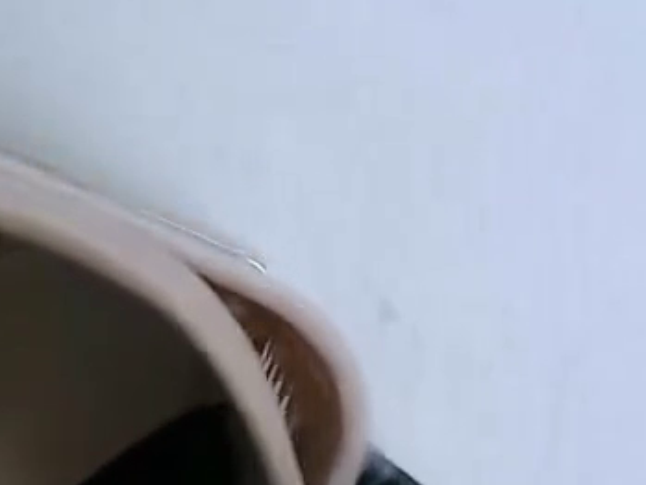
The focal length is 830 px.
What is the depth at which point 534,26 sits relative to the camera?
23.3 cm

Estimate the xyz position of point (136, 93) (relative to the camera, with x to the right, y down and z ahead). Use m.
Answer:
(-0.051, -0.040, 0.229)

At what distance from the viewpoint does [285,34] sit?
230mm

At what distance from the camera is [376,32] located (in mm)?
231

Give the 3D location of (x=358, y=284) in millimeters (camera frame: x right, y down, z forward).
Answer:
(10, 12, 233)

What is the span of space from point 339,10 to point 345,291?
7.5 cm

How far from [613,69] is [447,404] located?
101 millimetres

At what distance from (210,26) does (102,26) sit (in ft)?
0.094

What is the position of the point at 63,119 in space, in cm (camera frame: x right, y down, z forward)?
(-7.0, -3.3, 22.8)

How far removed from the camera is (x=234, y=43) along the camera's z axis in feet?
0.753

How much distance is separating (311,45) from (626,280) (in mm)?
108

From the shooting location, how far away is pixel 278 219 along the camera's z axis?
23.2cm

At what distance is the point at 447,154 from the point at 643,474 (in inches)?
4.24

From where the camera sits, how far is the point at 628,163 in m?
0.235

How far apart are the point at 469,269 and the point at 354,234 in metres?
0.034

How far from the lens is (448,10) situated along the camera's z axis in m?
0.231

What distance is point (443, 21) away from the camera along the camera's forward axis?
0.759ft

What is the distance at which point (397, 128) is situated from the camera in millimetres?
232
